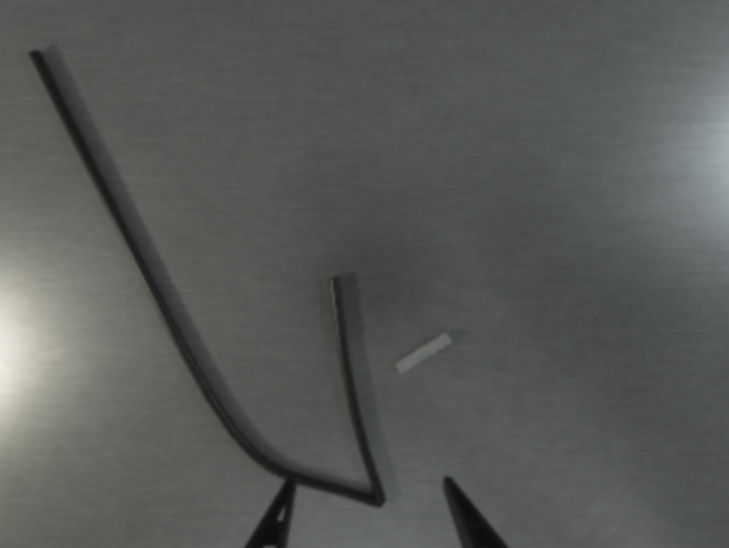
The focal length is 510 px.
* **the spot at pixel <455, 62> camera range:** 25 cm.
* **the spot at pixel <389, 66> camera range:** 25 cm.
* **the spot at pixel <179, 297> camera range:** 27 cm.
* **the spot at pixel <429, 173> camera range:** 26 cm.
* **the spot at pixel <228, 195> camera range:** 26 cm.
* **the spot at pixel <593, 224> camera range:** 27 cm.
